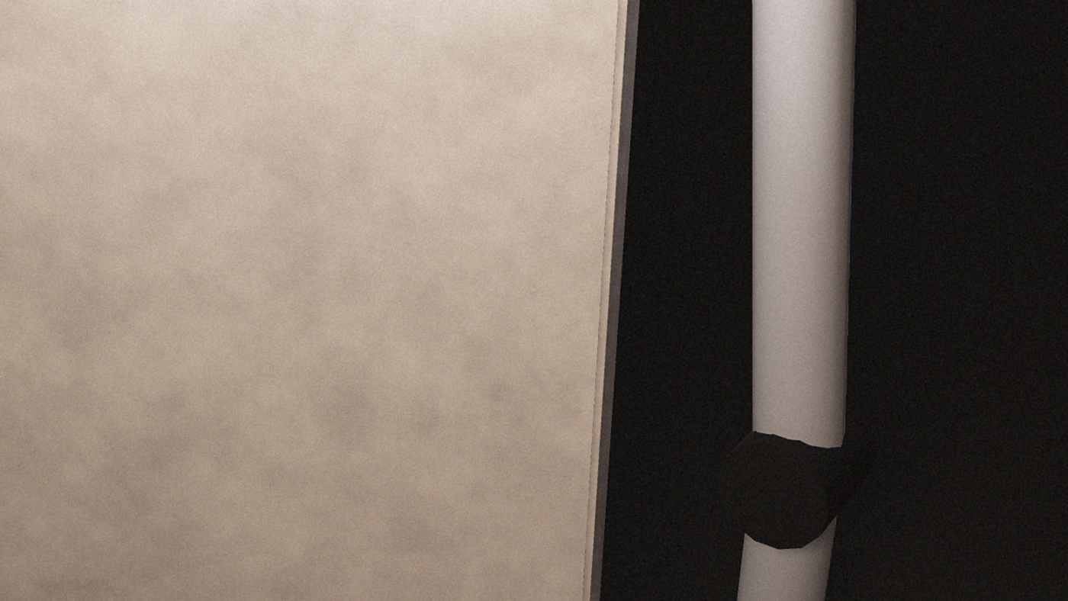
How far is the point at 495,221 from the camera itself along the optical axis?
0.938 m

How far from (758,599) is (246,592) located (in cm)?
43.6

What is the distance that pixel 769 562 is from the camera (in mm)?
1277

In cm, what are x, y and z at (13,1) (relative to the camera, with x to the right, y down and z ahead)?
(-29.6, -17.0, 90.7)

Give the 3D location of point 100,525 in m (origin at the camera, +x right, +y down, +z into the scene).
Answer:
(-0.291, 0.151, 1.072)

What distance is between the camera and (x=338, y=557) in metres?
1.063

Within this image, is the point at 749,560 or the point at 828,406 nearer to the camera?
the point at 828,406

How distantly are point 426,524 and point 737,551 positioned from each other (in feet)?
1.747

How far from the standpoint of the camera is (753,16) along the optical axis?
3.680 ft

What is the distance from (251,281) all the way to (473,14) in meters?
0.222

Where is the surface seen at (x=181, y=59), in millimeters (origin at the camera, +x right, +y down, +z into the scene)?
(-201, -138, 912)

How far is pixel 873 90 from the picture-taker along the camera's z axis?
8.697ft

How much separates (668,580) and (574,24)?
0.713 m

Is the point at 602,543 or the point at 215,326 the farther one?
the point at 602,543

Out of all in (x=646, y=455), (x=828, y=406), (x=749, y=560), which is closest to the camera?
(x=828, y=406)

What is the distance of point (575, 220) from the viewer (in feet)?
3.061

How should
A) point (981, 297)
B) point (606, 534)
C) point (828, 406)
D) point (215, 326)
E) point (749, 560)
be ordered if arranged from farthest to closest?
point (981, 297) → point (606, 534) → point (749, 560) → point (828, 406) → point (215, 326)

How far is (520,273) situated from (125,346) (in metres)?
0.259

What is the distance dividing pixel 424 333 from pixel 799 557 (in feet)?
1.446

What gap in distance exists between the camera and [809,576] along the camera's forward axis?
1.279m

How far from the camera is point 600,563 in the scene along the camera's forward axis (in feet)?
4.298

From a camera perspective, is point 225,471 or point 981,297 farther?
point 981,297

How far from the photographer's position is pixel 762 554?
1277 millimetres
